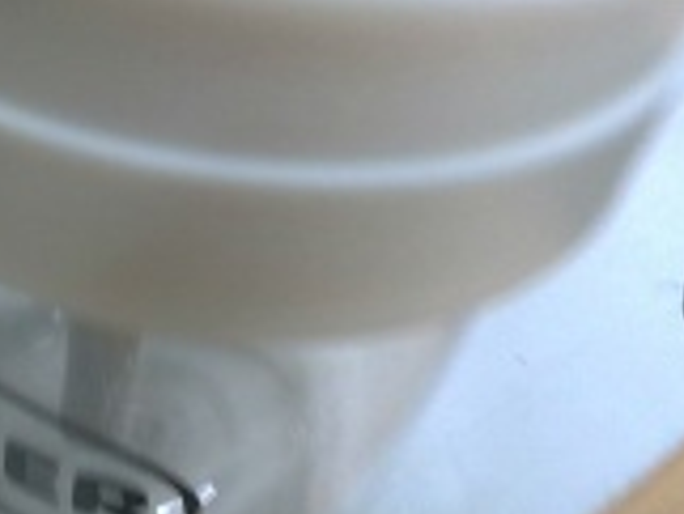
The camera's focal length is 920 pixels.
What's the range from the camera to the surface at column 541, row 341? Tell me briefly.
Depth: 188 mm.
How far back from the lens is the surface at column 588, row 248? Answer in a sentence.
It's about 209 mm away.
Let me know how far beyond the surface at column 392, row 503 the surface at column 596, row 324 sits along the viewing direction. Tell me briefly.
About 38 mm further away.
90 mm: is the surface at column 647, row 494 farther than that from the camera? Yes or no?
yes
